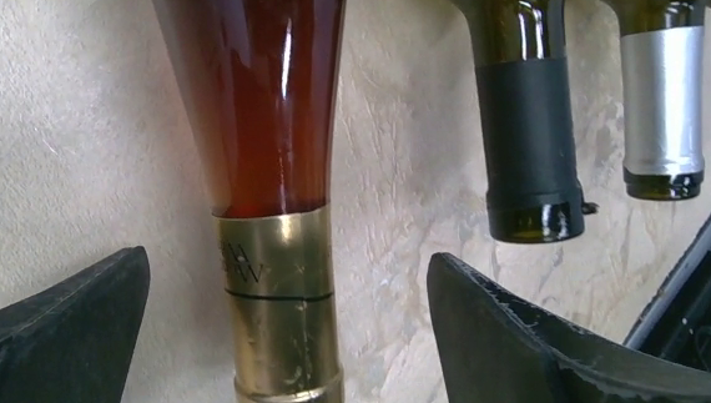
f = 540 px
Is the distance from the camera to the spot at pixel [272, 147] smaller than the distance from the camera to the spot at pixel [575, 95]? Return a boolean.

true

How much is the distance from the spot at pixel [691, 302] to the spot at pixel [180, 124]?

Straight-line distance, the spot at pixel [691, 302] to the spot at pixel [180, 124]: 311 millimetres.

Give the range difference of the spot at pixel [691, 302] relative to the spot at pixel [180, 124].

How much farther the spot at pixel [691, 302] is than the spot at pixel [180, 124] from the camera: 169 millimetres.

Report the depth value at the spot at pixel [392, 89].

The z-distance from the camera to the spot at pixel [392, 89] is 205 millimetres.

